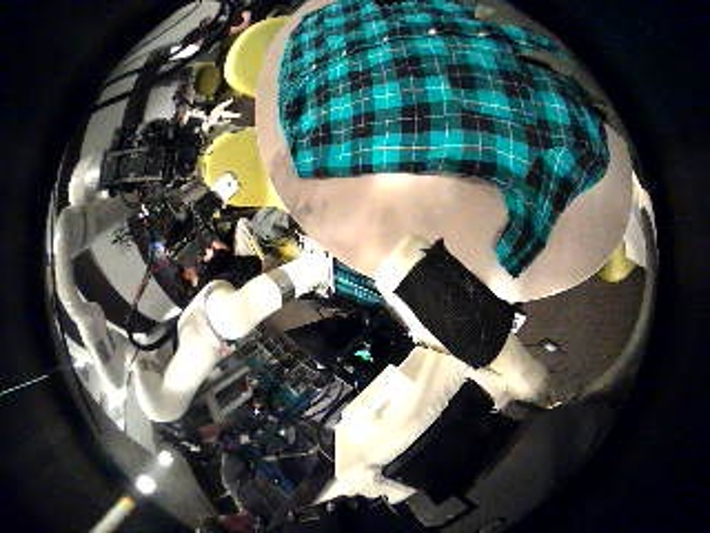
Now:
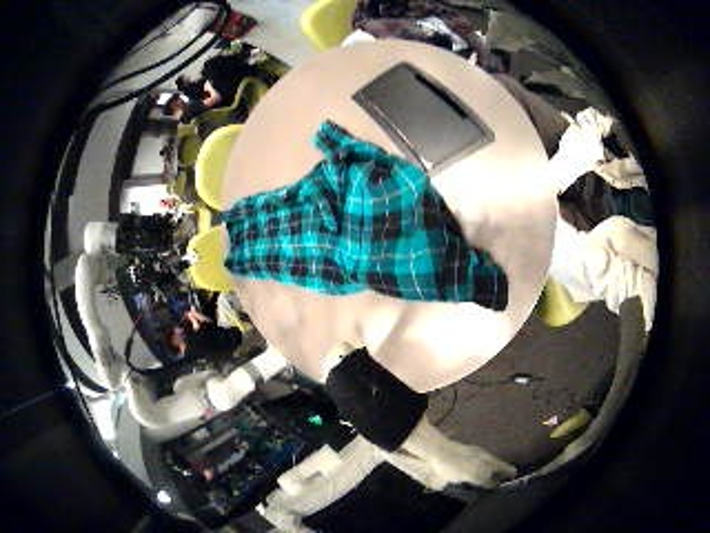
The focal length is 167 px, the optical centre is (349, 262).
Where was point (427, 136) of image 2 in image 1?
out of view
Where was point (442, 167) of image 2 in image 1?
out of view
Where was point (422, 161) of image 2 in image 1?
out of view
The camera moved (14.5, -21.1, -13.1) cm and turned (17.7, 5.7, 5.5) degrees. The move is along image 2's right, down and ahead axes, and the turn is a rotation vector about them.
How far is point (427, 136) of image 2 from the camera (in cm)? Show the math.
In image 1: out of view, so can't triangulate
Depth ≈ 19.7 cm
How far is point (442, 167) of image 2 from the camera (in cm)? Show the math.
In image 1: out of view, so can't triangulate
Depth ≈ 19.5 cm
